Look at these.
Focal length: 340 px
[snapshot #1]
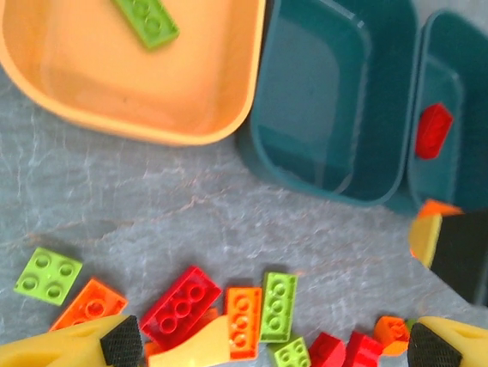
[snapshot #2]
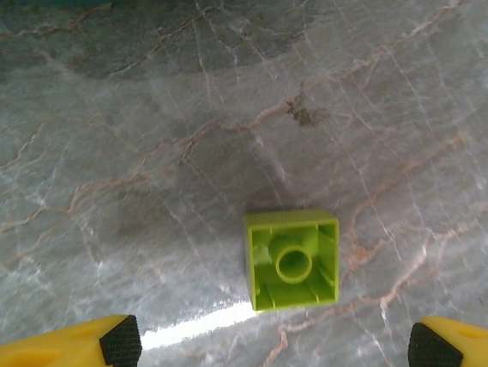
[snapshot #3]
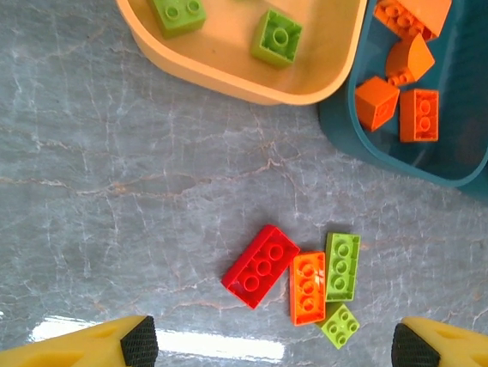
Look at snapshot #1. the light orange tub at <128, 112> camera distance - 0.28 meters
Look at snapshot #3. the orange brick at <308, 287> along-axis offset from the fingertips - 0.18 meters
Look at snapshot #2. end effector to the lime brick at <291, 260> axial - 0.04 meters
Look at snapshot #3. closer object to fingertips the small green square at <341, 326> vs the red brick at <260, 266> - the red brick
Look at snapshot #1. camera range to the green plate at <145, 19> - 0.28 meters
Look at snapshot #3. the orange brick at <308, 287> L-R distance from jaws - 0.03 meters right
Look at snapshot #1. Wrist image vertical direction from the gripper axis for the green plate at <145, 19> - up
